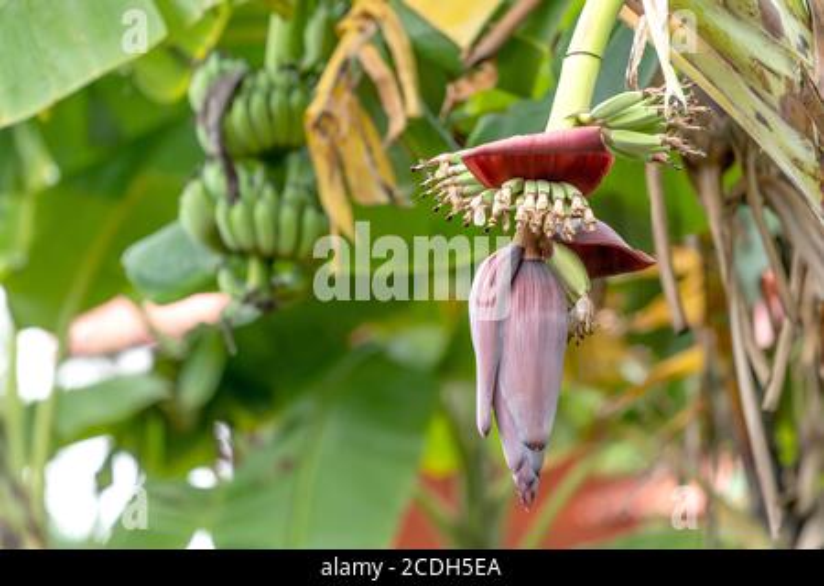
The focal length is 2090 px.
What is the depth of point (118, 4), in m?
2.849
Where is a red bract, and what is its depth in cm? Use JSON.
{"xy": [544, 158], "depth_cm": 198.1}
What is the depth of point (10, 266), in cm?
436.8
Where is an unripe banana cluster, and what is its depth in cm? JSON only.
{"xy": [508, 200], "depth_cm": 199.4}
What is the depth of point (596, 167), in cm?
198.7
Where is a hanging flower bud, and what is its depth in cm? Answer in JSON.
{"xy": [519, 358], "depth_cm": 198.1}
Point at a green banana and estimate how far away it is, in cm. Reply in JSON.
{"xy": [198, 215], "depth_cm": 319.5}
